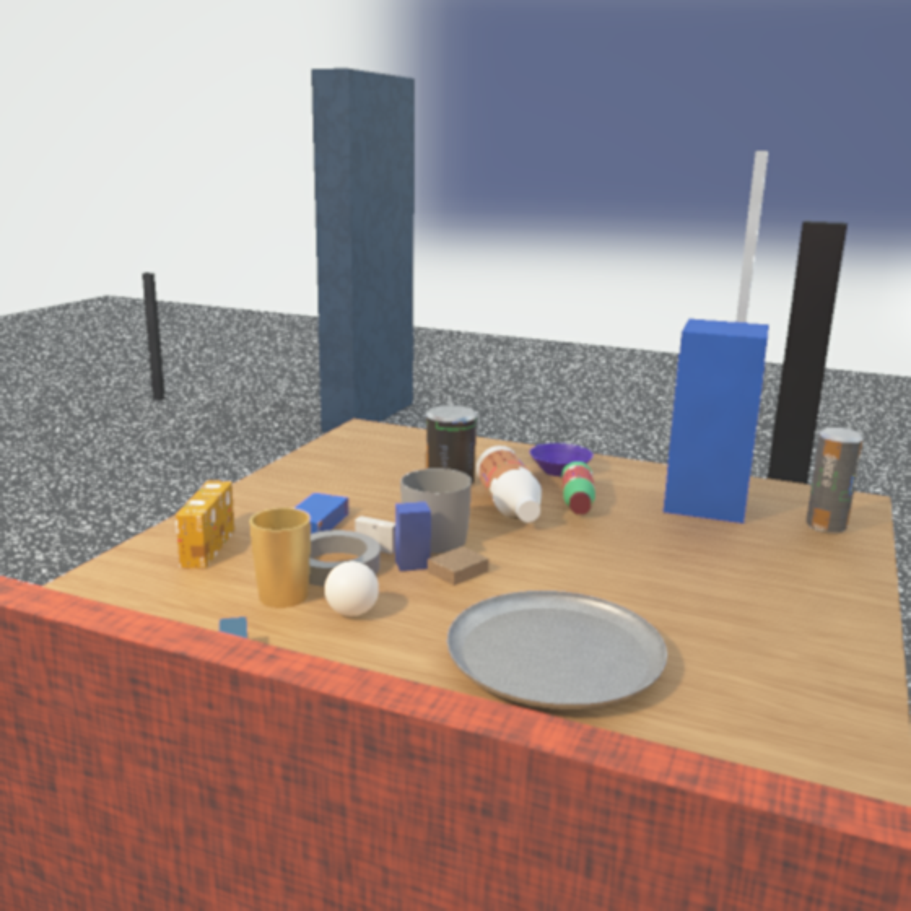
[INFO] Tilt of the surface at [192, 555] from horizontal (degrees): 90 deg
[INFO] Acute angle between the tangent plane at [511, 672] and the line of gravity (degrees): 90 deg
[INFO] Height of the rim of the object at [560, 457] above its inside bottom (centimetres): 2.8 centimetres
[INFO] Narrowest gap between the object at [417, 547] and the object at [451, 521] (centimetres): 1.5 centimetres
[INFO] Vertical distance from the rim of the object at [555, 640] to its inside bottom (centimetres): 1.3 centimetres
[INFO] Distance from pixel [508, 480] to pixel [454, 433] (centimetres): 13.1 centimetres
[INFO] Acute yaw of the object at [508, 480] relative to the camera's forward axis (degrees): 12 deg
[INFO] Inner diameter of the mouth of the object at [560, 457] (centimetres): 9.5 centimetres
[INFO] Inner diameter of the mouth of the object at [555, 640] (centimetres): 21.3 centimetres
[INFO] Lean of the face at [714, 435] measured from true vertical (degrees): 0 deg
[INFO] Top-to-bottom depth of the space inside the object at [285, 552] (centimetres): 9.0 centimetres
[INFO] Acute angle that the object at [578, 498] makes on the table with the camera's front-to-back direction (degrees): 5 deg
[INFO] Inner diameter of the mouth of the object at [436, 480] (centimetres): 8.5 centimetres
